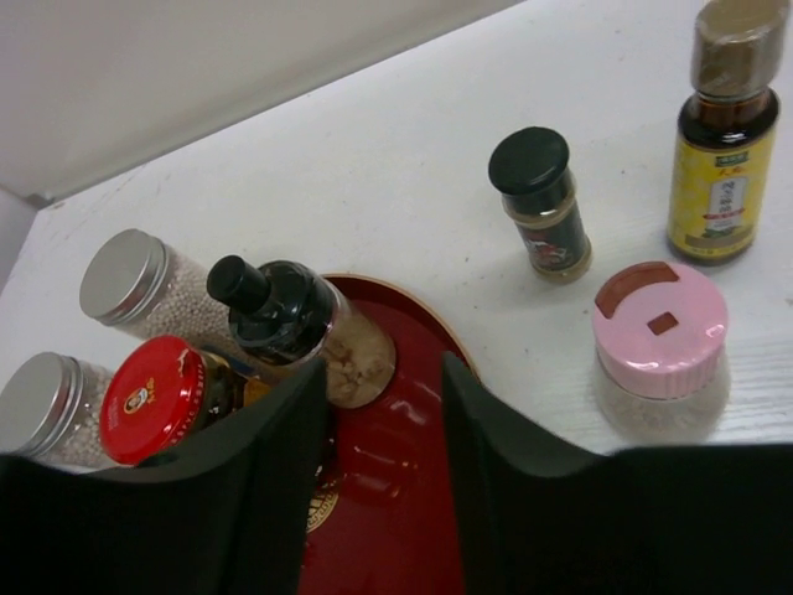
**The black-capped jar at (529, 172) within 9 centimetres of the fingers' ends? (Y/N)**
N.

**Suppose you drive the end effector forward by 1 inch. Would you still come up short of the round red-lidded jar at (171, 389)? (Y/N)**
Y.

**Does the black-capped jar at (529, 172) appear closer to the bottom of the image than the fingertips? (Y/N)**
N.

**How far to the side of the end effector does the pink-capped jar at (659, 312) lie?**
10.3 centimetres to the right.

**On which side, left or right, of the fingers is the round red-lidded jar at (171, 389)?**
Left.

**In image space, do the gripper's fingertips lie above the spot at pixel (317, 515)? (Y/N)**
Y.

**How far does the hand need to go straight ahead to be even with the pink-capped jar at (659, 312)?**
3.2 centimetres.

